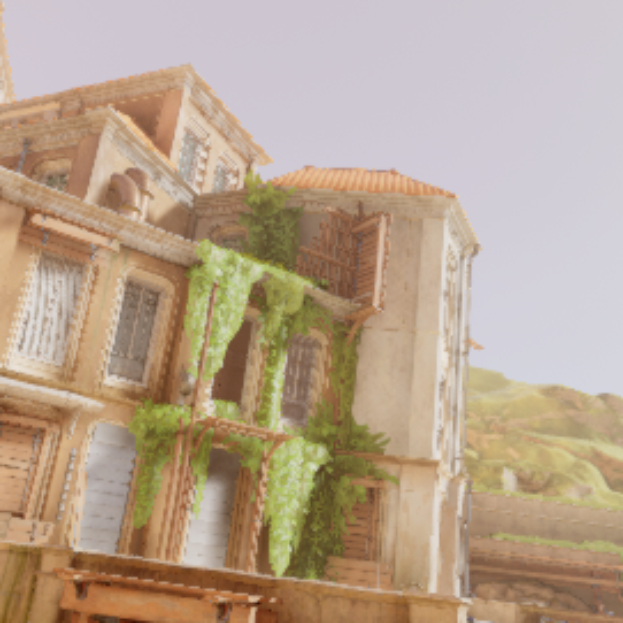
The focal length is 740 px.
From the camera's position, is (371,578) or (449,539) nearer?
(371,578)

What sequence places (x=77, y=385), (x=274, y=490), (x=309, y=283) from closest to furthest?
(x=77, y=385) → (x=274, y=490) → (x=309, y=283)

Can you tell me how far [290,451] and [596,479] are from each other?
19.0 m

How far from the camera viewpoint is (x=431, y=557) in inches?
798

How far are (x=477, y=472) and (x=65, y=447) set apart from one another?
61.5 ft

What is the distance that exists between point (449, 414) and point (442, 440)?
2.85 ft

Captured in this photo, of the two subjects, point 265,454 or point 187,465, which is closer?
point 187,465

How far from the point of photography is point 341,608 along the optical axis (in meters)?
8.40

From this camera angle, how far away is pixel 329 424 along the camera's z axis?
21702 mm

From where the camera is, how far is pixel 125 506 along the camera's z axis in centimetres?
1785

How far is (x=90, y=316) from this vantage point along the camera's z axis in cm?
1809

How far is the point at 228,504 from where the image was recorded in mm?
19528

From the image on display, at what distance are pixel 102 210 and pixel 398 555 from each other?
12.1m

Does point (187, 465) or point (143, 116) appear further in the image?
point (143, 116)

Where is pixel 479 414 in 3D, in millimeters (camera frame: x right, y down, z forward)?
(8753, 5370, 39014)

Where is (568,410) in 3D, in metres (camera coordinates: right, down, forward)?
(13.54, 5.16, 39.37)

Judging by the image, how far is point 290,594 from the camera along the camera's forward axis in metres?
8.69

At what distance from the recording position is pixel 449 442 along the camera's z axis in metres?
23.7

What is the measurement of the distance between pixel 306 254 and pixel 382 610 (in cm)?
1654

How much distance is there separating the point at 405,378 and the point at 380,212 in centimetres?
512

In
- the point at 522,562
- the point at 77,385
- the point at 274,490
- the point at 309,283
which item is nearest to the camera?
the point at 77,385

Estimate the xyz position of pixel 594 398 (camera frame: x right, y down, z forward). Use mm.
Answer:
(14993, 4591, 39700)

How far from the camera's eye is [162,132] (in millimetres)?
24827
